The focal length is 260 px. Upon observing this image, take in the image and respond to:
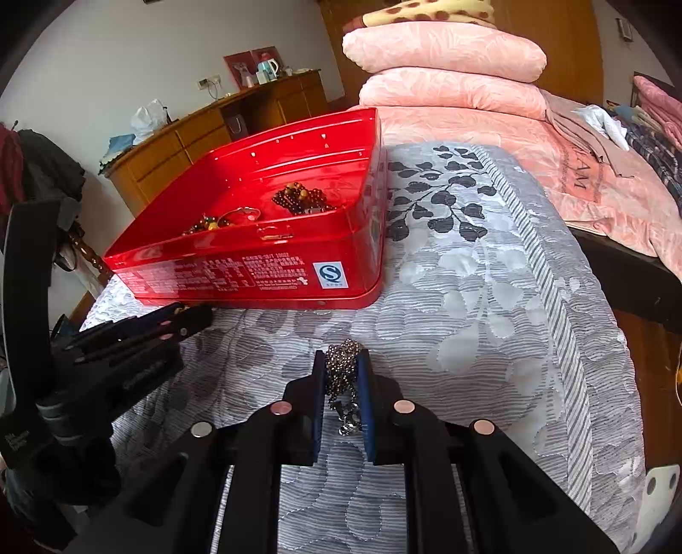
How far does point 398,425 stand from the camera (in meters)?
0.070

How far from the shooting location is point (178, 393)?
13.9 centimetres

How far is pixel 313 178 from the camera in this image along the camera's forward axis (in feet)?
0.946

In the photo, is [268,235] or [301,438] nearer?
[301,438]

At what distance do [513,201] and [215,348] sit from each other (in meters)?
0.266

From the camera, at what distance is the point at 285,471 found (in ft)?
0.327

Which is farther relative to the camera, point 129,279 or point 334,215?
point 129,279

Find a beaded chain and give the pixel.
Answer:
[343,375]

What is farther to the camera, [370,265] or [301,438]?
[370,265]

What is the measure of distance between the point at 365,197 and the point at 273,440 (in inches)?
4.12

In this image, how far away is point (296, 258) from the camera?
12.9 cm

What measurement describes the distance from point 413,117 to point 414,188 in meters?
0.547

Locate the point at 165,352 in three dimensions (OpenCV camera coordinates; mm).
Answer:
(-79, 28, 97)

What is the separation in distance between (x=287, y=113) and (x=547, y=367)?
8.077 ft

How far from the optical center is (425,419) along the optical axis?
0.223 feet

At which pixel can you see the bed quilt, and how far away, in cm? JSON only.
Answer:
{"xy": [469, 298], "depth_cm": 13.8}

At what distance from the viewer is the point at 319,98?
2.161 metres

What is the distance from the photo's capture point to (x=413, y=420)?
6.8 centimetres

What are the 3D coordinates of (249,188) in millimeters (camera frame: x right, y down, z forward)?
(-124, -137, 320)
